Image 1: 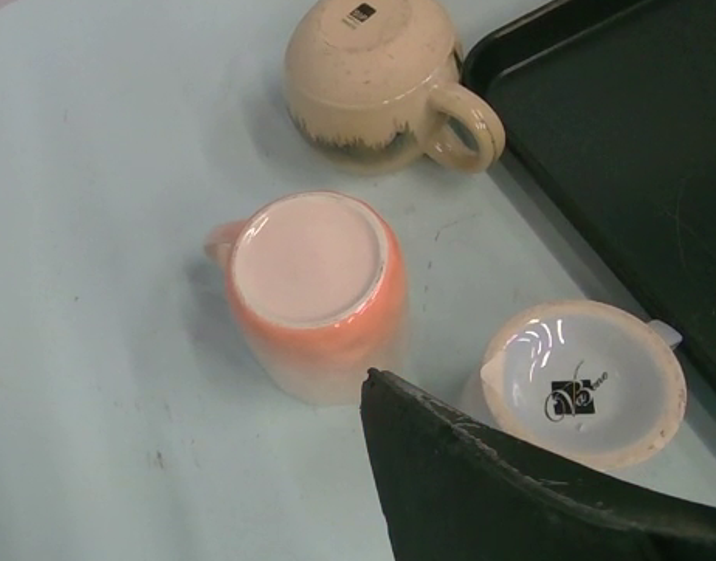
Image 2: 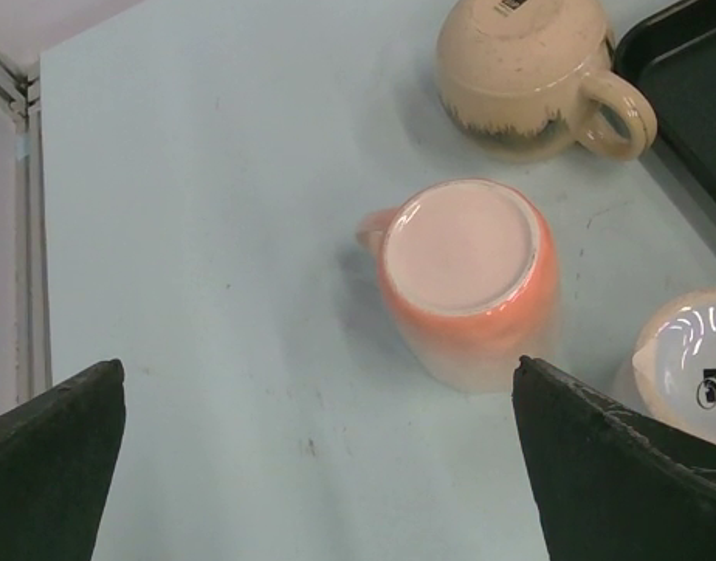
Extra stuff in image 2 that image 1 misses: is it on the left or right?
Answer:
left
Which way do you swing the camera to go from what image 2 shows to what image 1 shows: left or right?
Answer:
right
